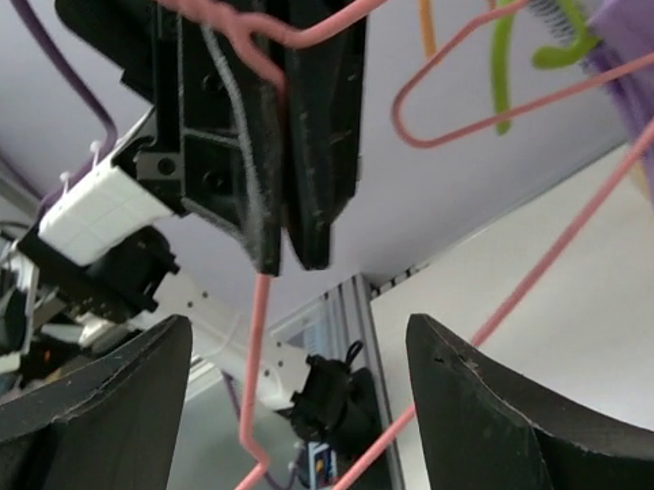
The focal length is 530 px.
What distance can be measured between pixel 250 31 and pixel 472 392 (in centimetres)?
10.1

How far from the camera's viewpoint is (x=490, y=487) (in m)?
0.085

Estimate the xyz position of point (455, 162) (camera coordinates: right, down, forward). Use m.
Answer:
(0.193, -0.125, 0.810)

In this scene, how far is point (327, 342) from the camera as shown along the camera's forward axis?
2.807ft

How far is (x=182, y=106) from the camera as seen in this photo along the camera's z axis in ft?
0.543

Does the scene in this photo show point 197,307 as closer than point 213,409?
Yes

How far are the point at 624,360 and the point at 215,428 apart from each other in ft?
2.110

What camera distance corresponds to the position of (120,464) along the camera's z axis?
0.091m

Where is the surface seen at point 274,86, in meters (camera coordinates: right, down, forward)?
(-0.013, -0.039, 0.130)

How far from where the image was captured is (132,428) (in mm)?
97

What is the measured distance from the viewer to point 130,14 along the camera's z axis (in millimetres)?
237

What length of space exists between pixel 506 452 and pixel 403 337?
0.692 metres

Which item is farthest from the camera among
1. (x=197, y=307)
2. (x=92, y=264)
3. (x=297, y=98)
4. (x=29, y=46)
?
(x=29, y=46)

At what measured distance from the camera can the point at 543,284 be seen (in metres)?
0.659

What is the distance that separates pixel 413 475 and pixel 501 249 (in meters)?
0.327

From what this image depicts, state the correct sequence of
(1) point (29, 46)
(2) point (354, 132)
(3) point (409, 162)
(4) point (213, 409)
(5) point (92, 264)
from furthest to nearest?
(4) point (213, 409), (3) point (409, 162), (1) point (29, 46), (5) point (92, 264), (2) point (354, 132)

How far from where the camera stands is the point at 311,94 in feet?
0.422

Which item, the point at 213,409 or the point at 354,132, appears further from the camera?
the point at 213,409

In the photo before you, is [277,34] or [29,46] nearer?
[277,34]

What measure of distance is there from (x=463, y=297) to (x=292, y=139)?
0.647 m

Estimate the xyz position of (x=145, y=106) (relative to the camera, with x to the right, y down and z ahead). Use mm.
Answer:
(-251, -192, 730)

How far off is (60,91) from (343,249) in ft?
1.581

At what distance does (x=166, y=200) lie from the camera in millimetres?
340
